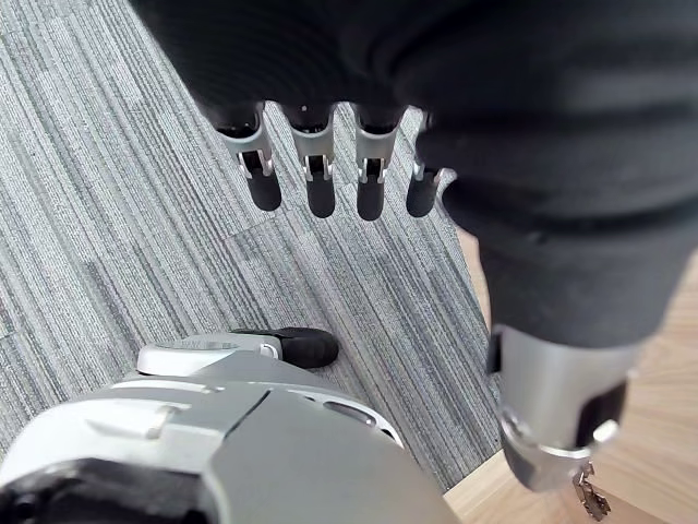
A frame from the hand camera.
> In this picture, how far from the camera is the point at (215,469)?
84 mm
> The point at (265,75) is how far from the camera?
62 mm
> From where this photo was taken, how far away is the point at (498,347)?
62 mm
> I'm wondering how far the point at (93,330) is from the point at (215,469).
547 mm
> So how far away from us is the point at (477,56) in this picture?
39 mm
